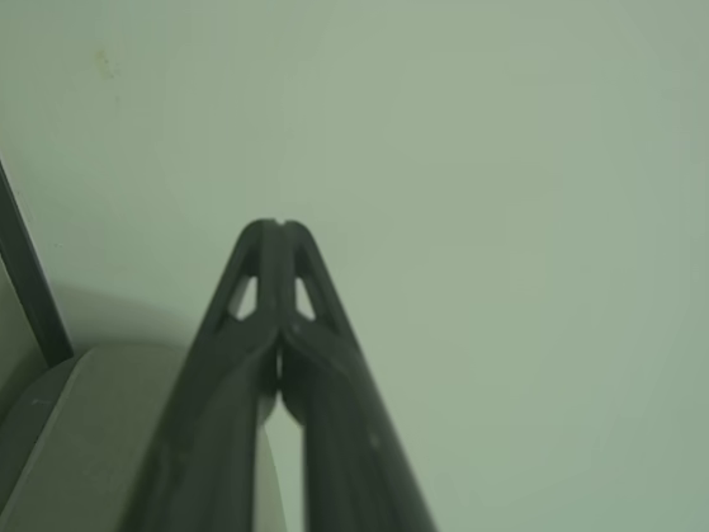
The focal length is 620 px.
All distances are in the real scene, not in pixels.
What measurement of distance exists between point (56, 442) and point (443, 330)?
1.572 feet

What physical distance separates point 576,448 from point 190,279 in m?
0.543

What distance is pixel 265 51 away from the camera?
0.589 m

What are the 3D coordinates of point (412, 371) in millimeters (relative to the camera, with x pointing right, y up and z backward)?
(73, -133, -813)

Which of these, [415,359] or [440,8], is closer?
[440,8]

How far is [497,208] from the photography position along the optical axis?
0.687m

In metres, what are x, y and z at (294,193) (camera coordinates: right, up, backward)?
(-0.065, 0.081, -0.680)

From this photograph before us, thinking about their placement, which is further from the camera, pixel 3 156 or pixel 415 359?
pixel 415 359

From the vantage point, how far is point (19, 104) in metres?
0.606

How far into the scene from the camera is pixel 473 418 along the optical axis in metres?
0.838

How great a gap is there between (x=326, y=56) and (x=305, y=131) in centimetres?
8.2

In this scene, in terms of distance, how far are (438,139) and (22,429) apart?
61.3cm

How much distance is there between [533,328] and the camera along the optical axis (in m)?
0.758

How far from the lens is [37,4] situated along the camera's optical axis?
1.799ft

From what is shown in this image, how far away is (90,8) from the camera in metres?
0.554

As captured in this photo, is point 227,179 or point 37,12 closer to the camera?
point 37,12

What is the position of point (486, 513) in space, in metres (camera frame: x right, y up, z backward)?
(0.186, -0.351, -0.933)

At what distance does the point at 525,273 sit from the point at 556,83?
0.720ft

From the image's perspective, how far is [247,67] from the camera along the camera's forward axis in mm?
597

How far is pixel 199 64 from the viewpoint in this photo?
0.593m

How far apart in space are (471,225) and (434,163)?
86 mm
